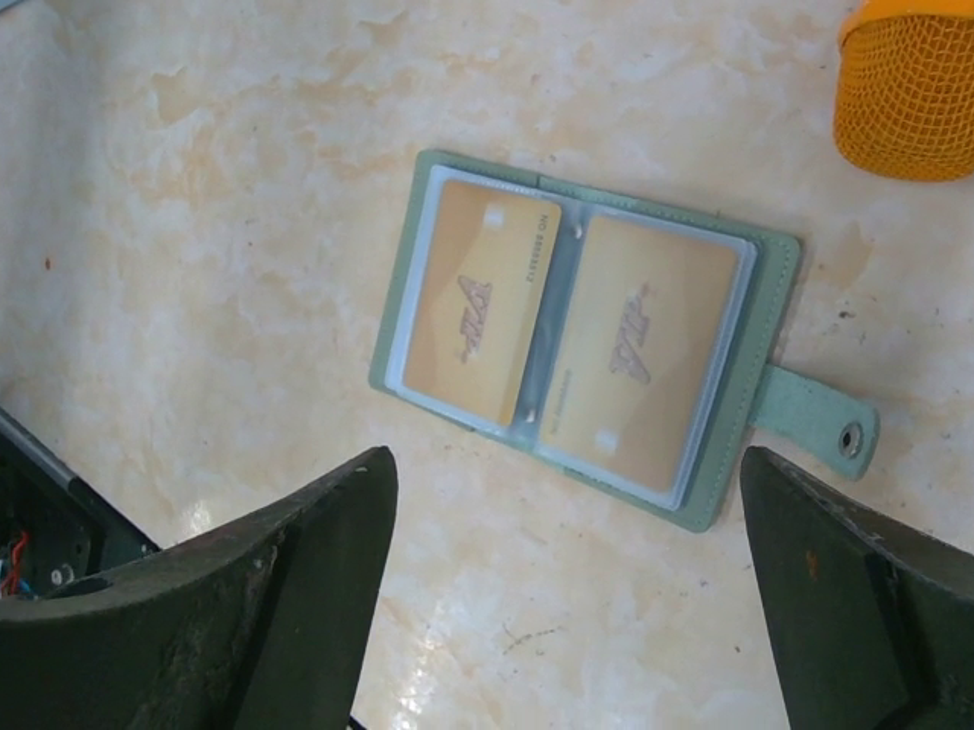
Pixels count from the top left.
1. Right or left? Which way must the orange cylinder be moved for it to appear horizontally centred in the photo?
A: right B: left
B
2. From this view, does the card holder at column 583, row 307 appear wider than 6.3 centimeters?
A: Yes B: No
A
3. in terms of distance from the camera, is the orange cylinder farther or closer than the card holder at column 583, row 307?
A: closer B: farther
A
